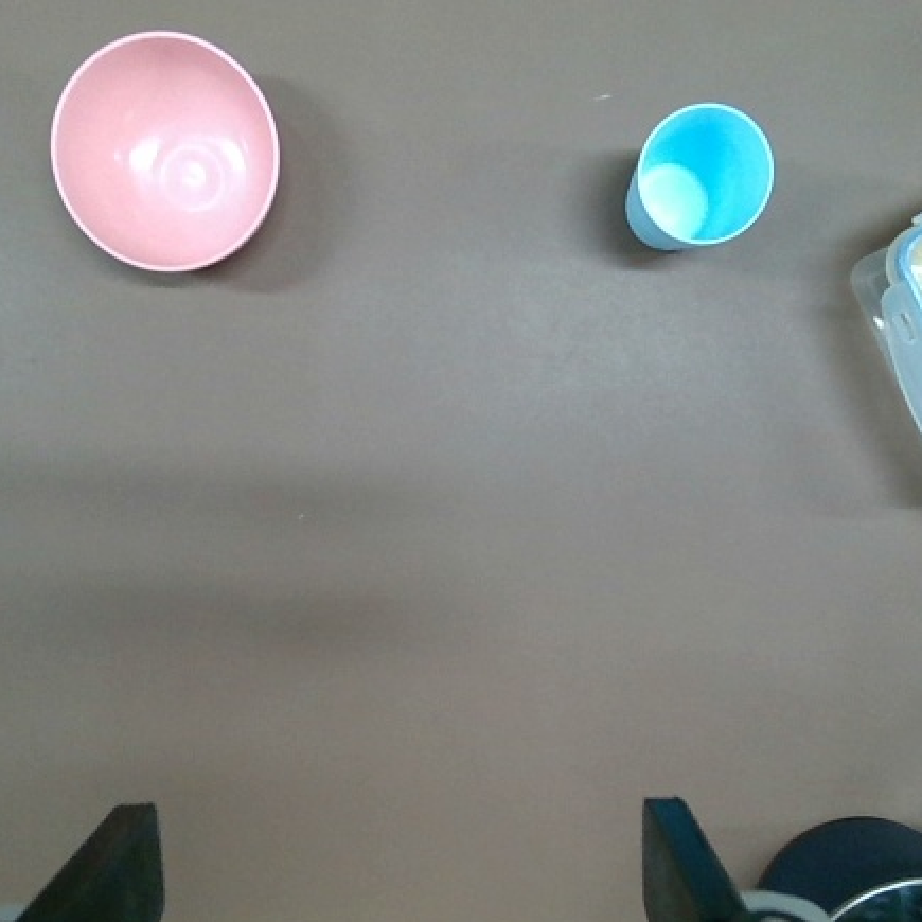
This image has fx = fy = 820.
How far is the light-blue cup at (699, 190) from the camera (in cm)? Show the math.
Physical size ~ 8.7 cm
Endpoints: (699, 104), (699, 246)
Size in pixels = 246 - 104 = 142 px
Distance = focal length * physical size / size in pixels = 820 * 8.7 / 142 = 50.2 cm
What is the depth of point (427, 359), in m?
0.549
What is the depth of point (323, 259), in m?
0.539
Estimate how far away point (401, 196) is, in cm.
53.4
